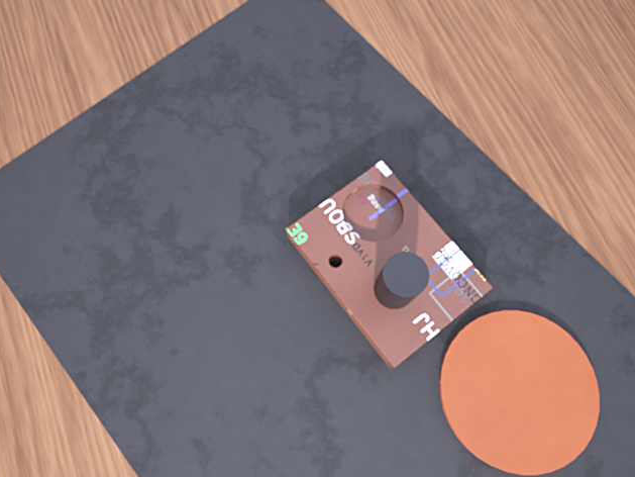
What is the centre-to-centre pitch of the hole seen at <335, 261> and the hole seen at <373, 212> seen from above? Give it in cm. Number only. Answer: 3.9
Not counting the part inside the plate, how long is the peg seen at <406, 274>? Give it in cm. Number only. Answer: 3.9
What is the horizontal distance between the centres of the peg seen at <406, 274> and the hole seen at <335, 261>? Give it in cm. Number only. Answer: 3.8
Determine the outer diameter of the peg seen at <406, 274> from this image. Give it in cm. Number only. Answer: 2.4
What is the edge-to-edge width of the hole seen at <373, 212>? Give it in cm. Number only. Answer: 3.8
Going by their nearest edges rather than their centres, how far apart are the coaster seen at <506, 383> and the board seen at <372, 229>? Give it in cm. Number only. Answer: 0.8
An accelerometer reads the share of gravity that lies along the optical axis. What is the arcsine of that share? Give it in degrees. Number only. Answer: 73
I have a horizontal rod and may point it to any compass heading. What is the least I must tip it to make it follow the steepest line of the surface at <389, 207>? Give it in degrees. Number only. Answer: 0
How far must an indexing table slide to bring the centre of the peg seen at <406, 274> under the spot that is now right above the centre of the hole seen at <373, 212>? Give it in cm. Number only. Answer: 4.9
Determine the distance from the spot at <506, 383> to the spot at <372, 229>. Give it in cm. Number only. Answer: 11.8
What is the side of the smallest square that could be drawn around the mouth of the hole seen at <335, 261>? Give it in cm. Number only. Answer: 0.8
